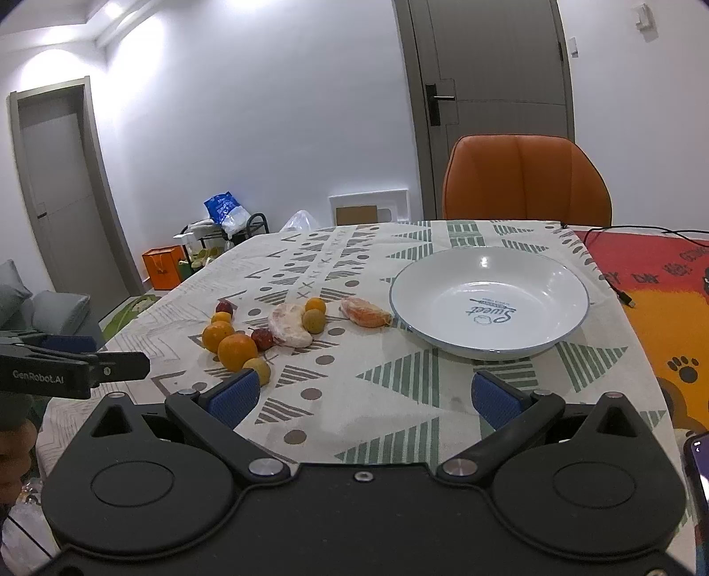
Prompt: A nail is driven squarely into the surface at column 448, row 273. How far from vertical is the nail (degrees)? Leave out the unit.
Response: 43

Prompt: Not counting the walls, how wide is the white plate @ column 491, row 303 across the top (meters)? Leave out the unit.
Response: 0.19

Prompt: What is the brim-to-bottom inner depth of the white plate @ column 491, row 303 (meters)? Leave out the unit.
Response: 0.03

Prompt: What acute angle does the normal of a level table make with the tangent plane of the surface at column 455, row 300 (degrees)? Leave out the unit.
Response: 87

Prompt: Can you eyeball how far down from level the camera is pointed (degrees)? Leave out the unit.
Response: 28

